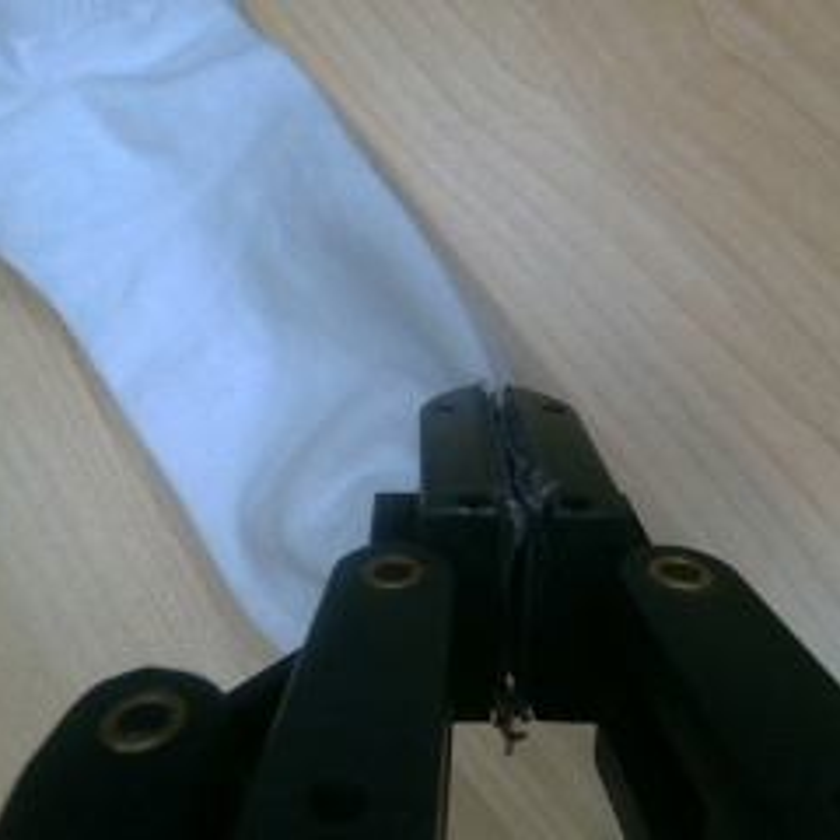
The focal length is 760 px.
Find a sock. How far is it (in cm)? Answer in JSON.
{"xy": [120, 138], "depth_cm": 19.1}
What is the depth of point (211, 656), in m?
0.170
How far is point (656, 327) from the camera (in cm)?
18.8
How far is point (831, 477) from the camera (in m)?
0.179
